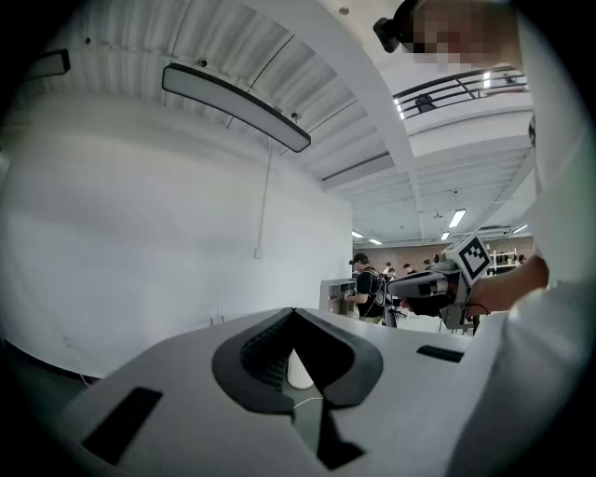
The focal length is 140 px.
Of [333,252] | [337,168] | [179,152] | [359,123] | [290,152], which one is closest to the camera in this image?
[179,152]

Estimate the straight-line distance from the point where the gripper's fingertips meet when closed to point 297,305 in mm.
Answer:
1641

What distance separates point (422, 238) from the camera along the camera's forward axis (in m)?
4.365

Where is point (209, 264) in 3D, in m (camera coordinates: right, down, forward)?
(-0.686, 0.194, 1.006)

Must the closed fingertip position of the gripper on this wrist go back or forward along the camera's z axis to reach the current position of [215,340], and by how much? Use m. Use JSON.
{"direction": "back", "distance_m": 0.051}

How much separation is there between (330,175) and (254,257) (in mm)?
1592

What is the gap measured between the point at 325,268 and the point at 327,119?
1.796m

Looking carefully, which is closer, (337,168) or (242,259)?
(242,259)

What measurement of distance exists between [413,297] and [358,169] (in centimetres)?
189.8

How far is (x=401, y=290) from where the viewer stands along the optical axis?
206 millimetres

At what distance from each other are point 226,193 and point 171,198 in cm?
45.0

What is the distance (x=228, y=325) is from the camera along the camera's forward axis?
0.077m

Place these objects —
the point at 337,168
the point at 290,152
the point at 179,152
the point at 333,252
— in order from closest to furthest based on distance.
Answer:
the point at 179,152, the point at 290,152, the point at 337,168, the point at 333,252

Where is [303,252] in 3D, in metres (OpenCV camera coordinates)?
(0.081, 0.150, 1.704)

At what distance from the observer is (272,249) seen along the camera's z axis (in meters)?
1.417

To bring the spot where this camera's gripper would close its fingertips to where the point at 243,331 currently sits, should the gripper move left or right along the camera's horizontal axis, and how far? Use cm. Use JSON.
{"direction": "left", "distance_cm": 3.9}

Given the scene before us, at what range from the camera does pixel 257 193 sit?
133.2 cm

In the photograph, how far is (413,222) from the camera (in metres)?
3.276

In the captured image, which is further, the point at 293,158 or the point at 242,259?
the point at 293,158

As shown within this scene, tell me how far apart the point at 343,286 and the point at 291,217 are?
1.379 metres

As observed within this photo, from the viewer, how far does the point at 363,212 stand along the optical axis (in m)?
3.103

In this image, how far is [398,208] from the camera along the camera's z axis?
264.0 centimetres

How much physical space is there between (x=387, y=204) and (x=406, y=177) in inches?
37.98

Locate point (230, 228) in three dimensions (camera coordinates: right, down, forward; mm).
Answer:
(-567, -95, 1141)

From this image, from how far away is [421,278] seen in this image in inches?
7.53

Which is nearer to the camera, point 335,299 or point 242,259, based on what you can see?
point 242,259

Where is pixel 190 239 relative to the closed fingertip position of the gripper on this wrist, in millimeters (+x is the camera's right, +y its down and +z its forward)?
(-808, -52, 806)
